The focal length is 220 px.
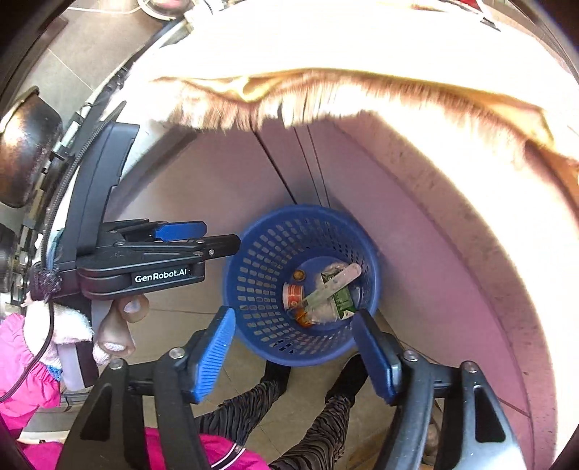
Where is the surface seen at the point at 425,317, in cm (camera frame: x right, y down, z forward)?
(18.2, 9.1, 25.6)

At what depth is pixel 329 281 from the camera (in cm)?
46.6

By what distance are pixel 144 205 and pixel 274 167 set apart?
0.665 ft

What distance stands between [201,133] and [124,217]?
0.15 meters

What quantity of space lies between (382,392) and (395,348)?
0.064ft

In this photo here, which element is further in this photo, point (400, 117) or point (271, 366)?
point (271, 366)

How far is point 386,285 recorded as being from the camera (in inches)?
14.62

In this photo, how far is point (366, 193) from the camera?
214 mm

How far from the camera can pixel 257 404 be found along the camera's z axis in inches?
22.22

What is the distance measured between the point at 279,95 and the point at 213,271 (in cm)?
44.0

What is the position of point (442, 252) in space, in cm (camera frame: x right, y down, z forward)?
(10.9, 0.1, 13.4)

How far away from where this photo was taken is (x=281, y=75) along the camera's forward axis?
10.1 centimetres

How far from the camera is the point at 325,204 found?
462mm

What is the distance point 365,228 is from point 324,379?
0.71 meters

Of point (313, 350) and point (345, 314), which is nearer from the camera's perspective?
point (313, 350)

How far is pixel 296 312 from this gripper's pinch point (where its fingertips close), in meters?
0.41

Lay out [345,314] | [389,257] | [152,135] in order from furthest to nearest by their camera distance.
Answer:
[345,314] > [389,257] > [152,135]

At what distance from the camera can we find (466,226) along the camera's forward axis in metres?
0.07

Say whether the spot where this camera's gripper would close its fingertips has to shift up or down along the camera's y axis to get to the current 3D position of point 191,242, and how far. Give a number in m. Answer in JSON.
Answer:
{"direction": "up", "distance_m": 0.043}

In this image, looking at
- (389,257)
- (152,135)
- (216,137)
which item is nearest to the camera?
(152,135)

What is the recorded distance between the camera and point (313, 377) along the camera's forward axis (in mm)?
781

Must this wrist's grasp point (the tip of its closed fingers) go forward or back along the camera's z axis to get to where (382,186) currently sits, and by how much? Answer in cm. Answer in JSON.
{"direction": "forward", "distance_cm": 3.9}

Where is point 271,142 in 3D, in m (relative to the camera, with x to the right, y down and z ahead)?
(-0.028, -0.152, 0.288)

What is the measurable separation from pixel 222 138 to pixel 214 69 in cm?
12.1

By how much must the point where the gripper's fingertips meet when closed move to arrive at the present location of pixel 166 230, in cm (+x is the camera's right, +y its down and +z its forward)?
(-12.0, -5.6, 5.8)

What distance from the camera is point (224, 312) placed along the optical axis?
0.11m
